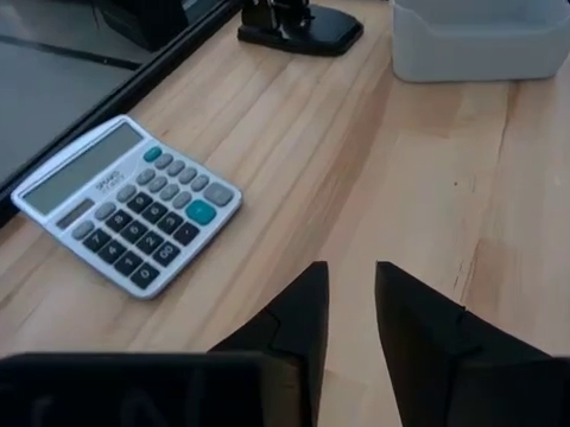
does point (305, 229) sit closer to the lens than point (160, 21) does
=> Yes.
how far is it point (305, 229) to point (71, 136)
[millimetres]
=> Approximately 262 millimetres.
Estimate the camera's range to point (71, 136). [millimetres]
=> Approximately 405 millimetres.
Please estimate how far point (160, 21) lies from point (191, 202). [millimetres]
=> Approximately 2258 millimetres.
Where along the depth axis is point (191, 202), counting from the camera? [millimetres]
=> Approximately 328 millimetres.
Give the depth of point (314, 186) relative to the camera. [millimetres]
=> Approximately 342 millimetres.
